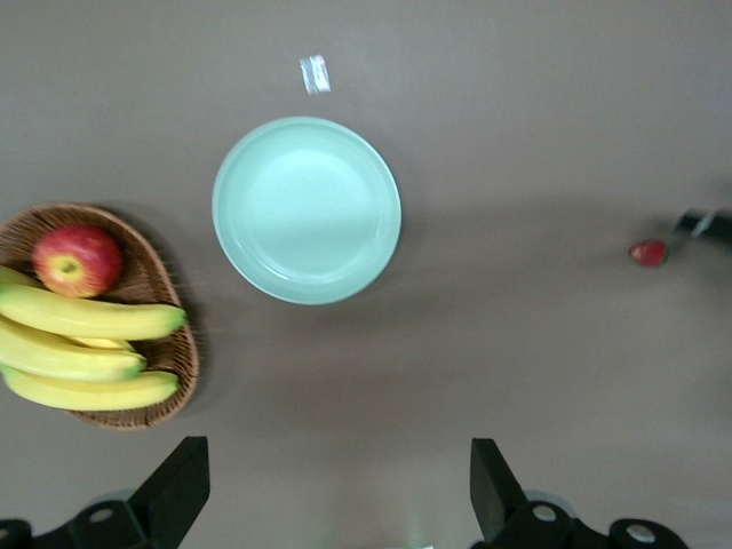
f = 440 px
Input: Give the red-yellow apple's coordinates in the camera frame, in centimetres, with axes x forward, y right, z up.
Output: [44.0, -29.2, 2.2]
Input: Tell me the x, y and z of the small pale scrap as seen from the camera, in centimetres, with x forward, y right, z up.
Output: [44.9, -5.7, 21.5]
